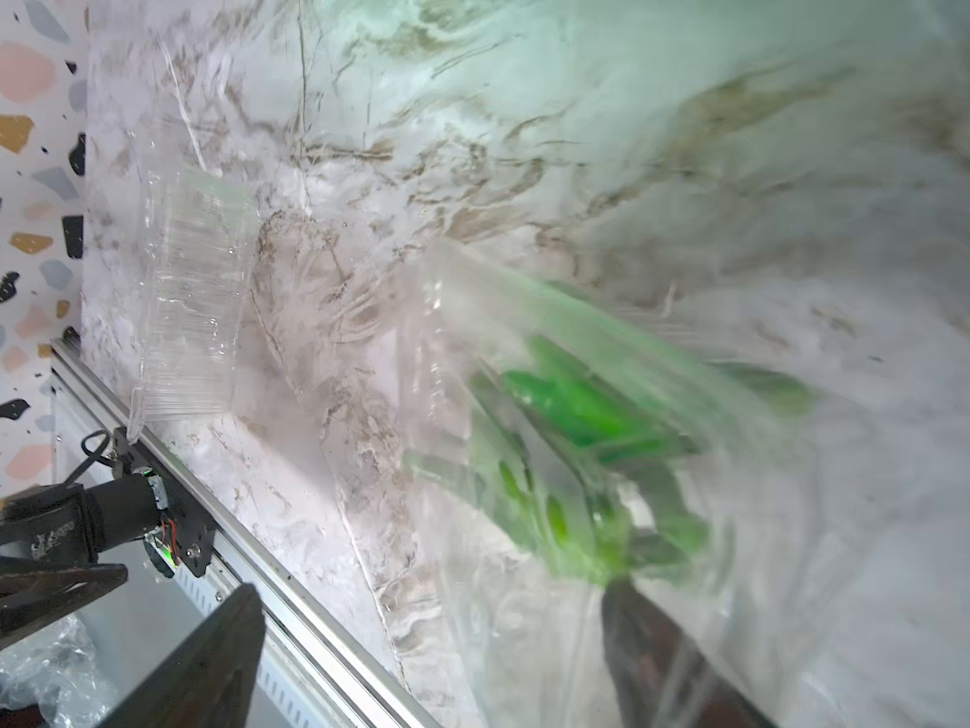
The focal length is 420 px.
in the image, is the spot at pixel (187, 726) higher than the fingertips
no
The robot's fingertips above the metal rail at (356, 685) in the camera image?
yes
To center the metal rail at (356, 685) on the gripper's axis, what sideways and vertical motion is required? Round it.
left: 6 cm and down: 28 cm
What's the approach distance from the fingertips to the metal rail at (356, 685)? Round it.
13 cm
